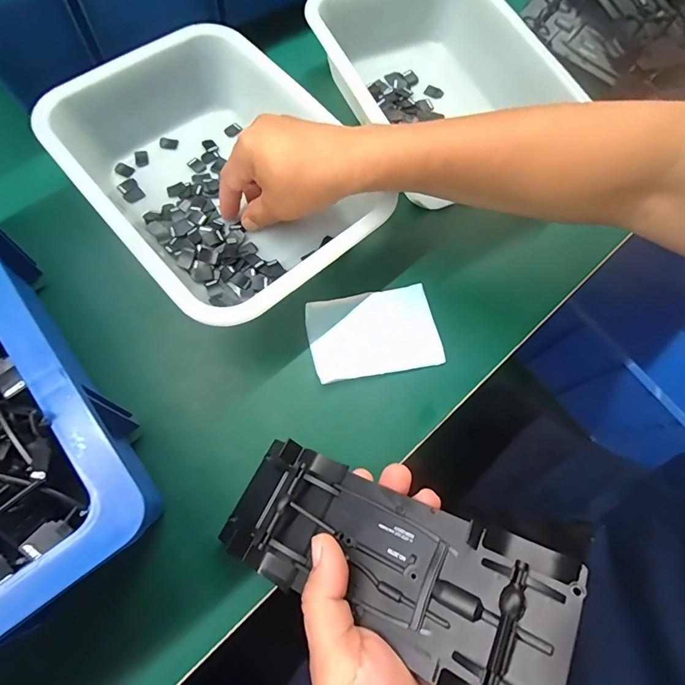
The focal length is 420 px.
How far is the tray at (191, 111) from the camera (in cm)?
34.3
